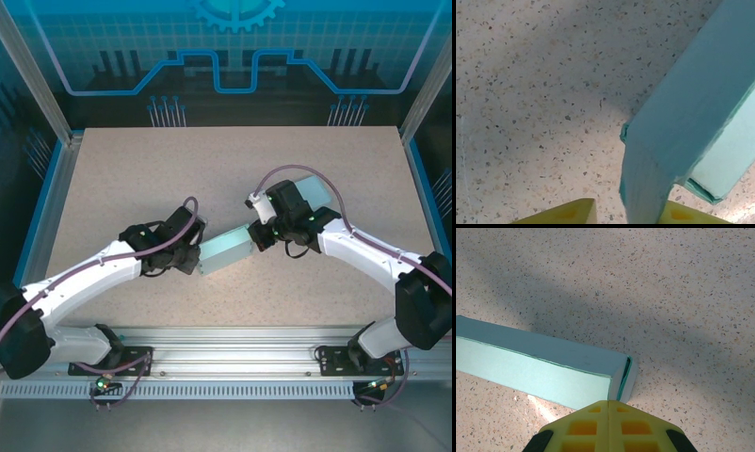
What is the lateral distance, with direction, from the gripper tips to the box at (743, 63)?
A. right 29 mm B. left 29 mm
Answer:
A.
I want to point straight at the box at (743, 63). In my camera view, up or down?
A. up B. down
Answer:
A.
